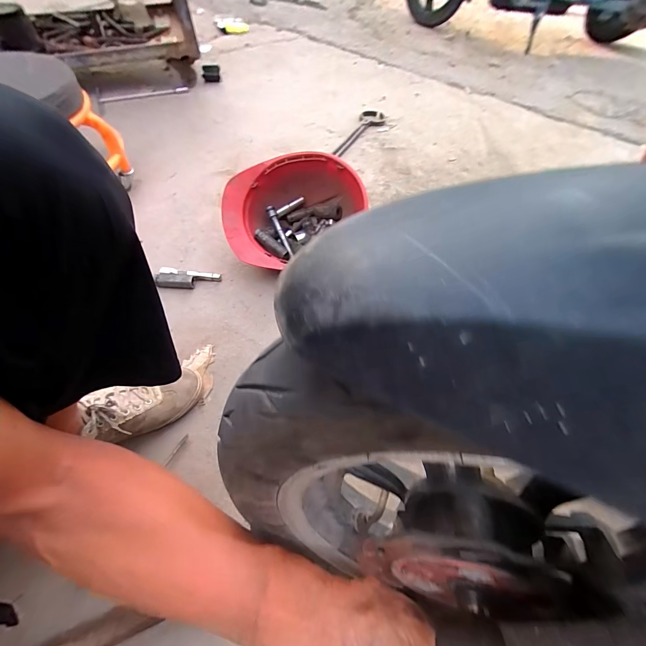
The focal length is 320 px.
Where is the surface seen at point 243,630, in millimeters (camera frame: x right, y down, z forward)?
(-58, 224, 232)

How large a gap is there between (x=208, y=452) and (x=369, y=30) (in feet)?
6.940

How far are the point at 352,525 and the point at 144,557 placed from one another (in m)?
0.173

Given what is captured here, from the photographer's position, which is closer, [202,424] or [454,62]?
[202,424]

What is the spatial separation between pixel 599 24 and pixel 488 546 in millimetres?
2543

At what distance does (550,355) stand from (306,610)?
271mm

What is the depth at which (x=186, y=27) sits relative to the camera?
36.60 inches

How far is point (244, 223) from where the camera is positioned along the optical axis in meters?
0.656

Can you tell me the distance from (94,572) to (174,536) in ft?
0.199

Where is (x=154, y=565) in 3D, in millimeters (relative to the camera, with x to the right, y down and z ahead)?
(-126, 182, 239)

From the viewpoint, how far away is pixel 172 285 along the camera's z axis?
0.651 m

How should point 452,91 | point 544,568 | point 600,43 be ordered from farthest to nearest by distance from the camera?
point 600,43
point 452,91
point 544,568

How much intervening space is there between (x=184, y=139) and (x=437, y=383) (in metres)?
1.146

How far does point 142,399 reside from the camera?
19.44 inches

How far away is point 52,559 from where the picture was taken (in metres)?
0.237

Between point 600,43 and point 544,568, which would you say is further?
point 600,43

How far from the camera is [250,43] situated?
1.419 m

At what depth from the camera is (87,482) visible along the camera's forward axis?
0.249 metres

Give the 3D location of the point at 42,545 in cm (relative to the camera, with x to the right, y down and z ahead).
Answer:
(-20.8, 16.6, 23.6)

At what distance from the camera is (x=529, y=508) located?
20.4 centimetres

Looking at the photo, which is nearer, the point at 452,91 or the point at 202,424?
the point at 202,424

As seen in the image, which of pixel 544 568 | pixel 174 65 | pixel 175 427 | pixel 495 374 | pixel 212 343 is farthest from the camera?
pixel 174 65

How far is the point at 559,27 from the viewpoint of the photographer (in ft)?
5.370
